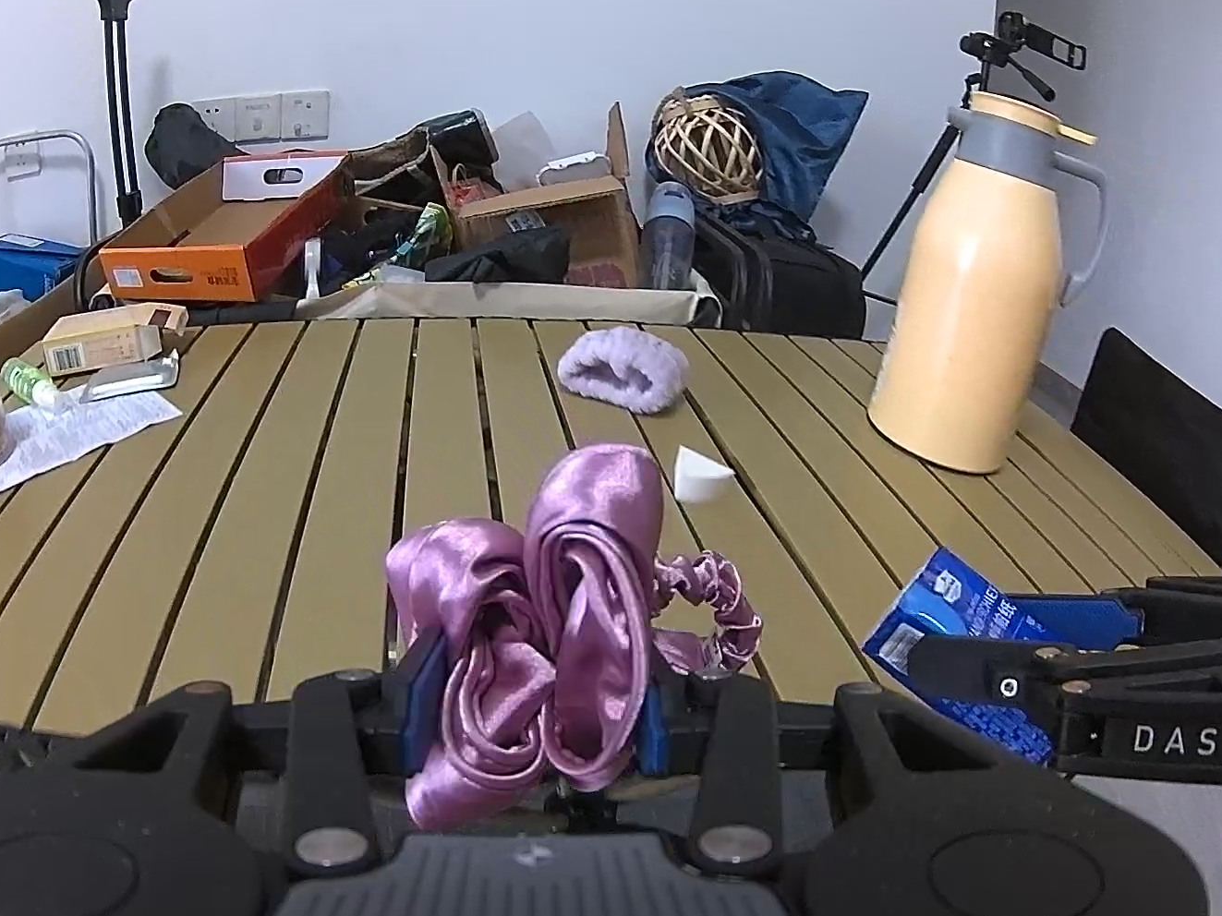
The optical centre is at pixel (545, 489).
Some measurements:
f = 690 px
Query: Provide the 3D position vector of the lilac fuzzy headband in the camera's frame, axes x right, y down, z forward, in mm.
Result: (66, -85, 534)
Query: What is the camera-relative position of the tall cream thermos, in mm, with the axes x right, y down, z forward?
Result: (350, -141, 437)
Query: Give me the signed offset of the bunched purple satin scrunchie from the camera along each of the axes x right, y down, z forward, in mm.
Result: (4, 25, 129)
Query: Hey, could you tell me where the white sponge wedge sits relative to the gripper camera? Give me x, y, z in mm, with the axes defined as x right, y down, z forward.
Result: (110, 0, 447)
